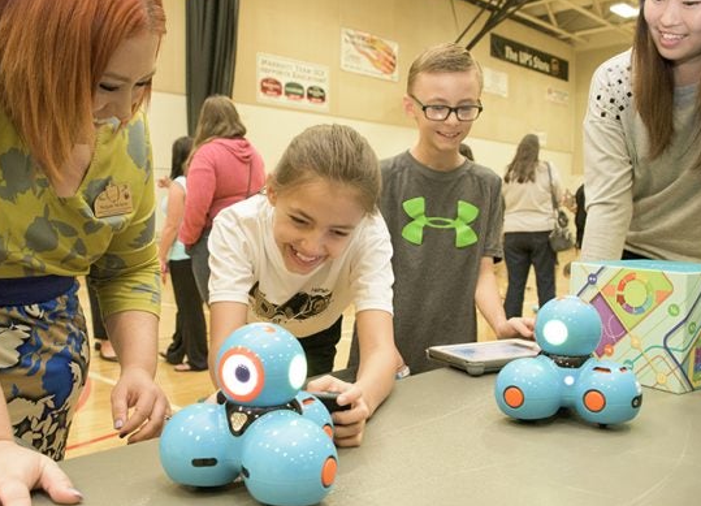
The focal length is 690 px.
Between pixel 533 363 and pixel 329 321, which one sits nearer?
pixel 533 363

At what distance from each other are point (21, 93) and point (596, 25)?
10.4 meters

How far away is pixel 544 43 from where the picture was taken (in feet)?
32.1

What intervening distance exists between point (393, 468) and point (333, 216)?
0.38m

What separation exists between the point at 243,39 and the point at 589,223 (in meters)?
5.31

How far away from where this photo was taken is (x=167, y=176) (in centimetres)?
550

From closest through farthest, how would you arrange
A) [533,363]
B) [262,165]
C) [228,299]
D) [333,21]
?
[533,363], [228,299], [262,165], [333,21]

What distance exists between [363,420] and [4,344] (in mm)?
412

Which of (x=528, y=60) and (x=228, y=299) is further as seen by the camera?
(x=528, y=60)

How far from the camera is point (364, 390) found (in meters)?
0.80

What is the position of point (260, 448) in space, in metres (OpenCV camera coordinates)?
(-0.07, 0.15, 0.54)

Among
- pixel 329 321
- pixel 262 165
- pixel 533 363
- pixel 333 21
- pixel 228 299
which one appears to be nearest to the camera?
pixel 533 363

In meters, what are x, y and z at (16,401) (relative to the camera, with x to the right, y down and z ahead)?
(-0.39, 0.17, 0.79)

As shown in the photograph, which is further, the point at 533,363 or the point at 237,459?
the point at 533,363

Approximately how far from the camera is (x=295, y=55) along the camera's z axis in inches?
251

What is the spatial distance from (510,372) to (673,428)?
189mm

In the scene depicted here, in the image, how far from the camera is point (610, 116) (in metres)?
1.15

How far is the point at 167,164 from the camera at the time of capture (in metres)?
5.64

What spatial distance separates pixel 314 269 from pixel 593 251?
0.46 metres

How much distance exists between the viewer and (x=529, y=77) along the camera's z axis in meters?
9.48

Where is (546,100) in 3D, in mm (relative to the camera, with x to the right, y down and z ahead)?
(2752, -2128, 9794)

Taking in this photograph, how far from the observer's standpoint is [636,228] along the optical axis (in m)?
1.19

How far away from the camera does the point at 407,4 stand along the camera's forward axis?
754 cm
